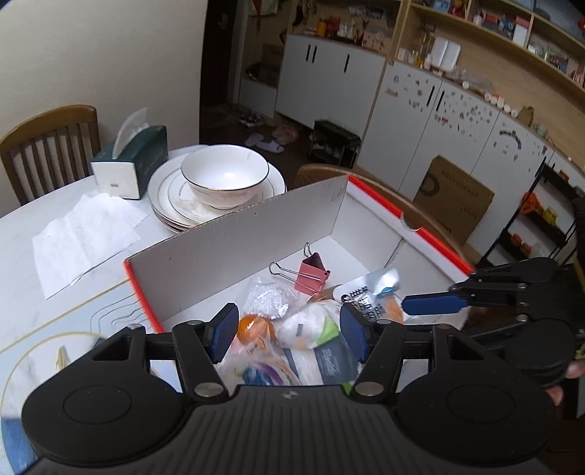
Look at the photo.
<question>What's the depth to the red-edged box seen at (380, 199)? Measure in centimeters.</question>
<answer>That's 31.3 cm.</answer>
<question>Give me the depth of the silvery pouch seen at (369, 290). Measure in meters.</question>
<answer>0.272 m, roughly.</answer>
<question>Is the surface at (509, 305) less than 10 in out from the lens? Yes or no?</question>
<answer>Yes</answer>
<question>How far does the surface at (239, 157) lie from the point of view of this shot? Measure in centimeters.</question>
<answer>The surface at (239, 157) sits about 37.7 cm away.</answer>
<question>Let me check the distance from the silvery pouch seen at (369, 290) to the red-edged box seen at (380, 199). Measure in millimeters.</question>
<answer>Approximately 112 mm.</answer>
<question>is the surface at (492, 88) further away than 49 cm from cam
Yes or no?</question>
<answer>Yes</answer>
